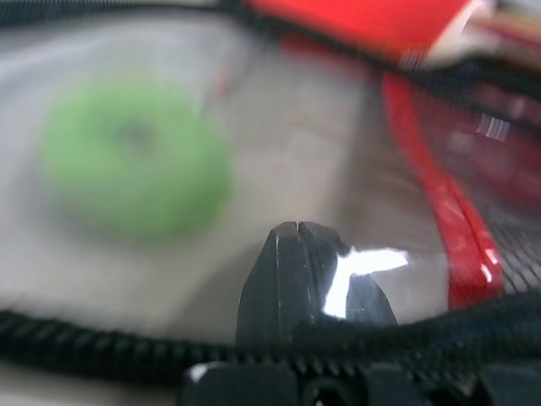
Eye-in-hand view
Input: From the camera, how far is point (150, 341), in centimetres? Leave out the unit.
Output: 9.1
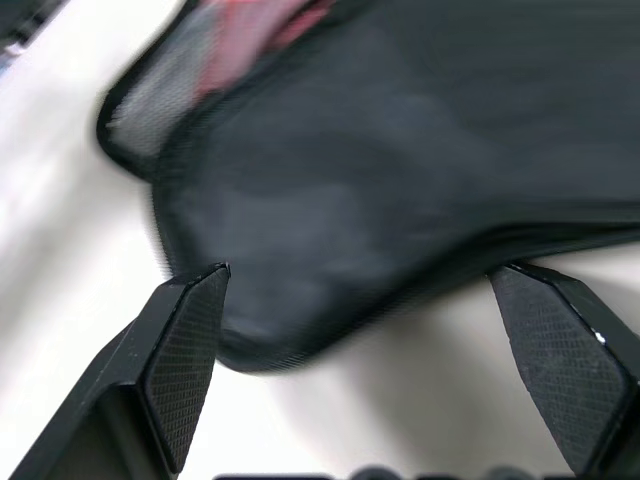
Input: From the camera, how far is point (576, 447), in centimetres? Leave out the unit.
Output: 6.9
